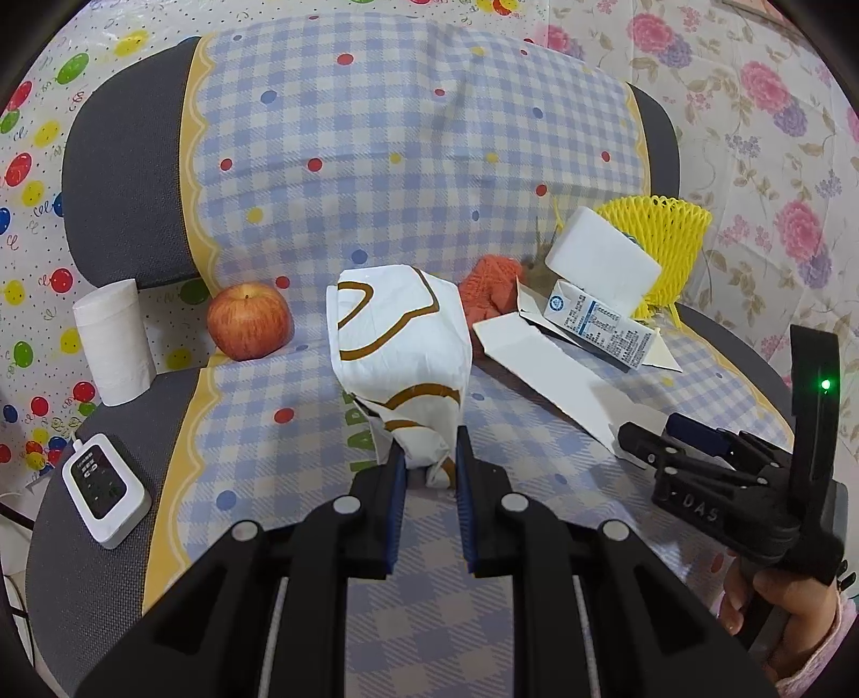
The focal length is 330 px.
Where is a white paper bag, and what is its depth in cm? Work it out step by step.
Position in the image: (400, 343)
Opposite edges: (338, 382), (470, 374)
Size in the image = √((470 − 338)² + (382 − 374)²) = 132 px
Real size ≈ 5.4 cm
Depth = focal length × real size ÷ size in the image = 330 × 5.4 ÷ 132 = 13.5 cm
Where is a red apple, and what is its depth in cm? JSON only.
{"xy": [249, 322], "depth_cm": 25.6}
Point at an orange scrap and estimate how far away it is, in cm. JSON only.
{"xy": [491, 284], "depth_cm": 33.8}
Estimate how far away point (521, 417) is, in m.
0.221
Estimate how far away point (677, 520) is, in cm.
14.4
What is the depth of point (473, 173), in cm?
29.5
